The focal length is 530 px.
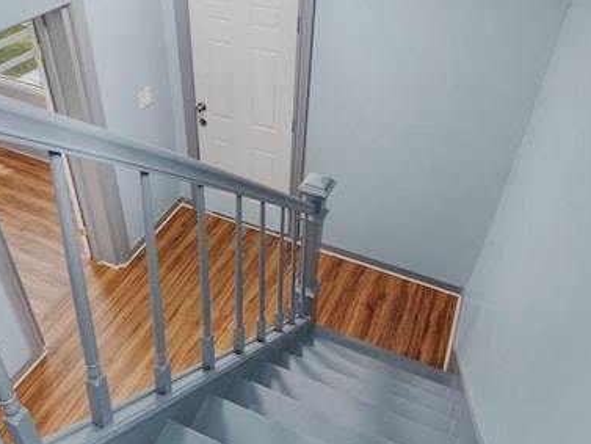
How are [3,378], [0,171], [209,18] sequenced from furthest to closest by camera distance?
1. [0,171]
2. [209,18]
3. [3,378]

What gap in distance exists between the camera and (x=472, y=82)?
259cm

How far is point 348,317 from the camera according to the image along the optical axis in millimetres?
3207

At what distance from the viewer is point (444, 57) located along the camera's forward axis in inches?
101

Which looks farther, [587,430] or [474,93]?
[474,93]

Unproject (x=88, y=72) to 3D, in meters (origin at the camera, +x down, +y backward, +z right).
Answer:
(-0.73, -2.46, -1.02)

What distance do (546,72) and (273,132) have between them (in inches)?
59.5

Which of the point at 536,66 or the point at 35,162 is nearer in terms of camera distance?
the point at 536,66

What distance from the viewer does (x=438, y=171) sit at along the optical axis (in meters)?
2.94

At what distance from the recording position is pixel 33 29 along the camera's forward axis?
229 cm

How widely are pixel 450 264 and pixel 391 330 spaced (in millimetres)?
537

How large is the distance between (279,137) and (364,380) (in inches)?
59.6

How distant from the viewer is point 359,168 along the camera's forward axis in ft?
10.3

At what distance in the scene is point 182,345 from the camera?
288cm

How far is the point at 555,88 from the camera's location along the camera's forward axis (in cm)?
217

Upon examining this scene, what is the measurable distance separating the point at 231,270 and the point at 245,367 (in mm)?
1429

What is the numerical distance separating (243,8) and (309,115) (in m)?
0.70

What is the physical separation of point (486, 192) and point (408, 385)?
1077 millimetres

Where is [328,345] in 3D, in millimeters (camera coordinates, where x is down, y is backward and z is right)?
(638, -2838, 163)

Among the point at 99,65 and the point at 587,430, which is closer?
the point at 587,430

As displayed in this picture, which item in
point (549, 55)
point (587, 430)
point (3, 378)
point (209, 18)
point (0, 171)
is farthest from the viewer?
point (0, 171)

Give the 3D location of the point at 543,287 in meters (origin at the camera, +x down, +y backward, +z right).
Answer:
(0.20, -1.79, 0.78)

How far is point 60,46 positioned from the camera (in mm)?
2319
